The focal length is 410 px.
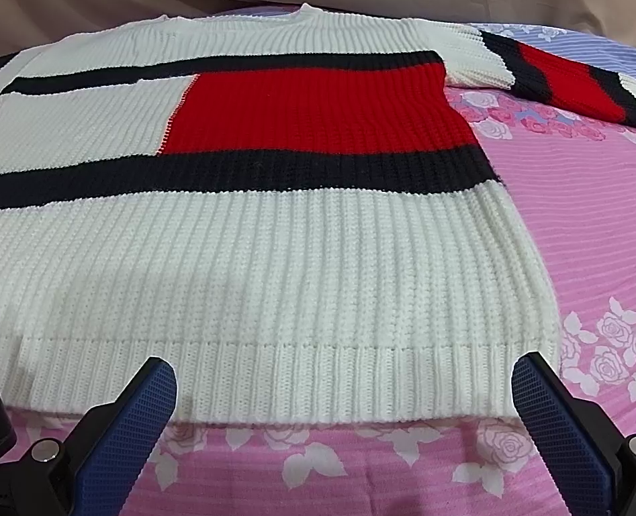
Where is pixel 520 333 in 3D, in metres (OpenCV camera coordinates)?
(0.098, 0.038, 0.183)

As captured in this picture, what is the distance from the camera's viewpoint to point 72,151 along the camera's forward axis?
293mm

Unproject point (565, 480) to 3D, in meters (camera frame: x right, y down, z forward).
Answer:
(0.058, 0.054, 0.075)

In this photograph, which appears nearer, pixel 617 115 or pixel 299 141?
pixel 299 141

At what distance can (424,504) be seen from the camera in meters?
0.141

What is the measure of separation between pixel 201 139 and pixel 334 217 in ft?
0.423

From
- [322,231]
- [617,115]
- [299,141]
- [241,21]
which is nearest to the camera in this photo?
[322,231]

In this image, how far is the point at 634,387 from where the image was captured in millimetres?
166

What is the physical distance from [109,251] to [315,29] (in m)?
0.359

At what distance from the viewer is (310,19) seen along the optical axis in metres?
0.455

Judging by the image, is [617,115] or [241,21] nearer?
[617,115]

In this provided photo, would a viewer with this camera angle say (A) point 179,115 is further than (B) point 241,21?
No

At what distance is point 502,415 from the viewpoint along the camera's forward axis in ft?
0.525

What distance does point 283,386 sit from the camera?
0.582 ft

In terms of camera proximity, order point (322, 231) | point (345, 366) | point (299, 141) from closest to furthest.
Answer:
point (345, 366) → point (322, 231) → point (299, 141)

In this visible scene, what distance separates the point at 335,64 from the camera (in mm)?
375

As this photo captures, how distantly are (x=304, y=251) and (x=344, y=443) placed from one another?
10.5cm

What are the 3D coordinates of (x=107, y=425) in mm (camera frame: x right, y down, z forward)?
(-50, 39, 82)

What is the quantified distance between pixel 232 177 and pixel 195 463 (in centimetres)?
17.8

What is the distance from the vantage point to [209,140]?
0.293 meters

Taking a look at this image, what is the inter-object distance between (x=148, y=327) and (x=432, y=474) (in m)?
0.150

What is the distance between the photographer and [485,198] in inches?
9.55

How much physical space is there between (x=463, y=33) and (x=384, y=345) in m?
0.444
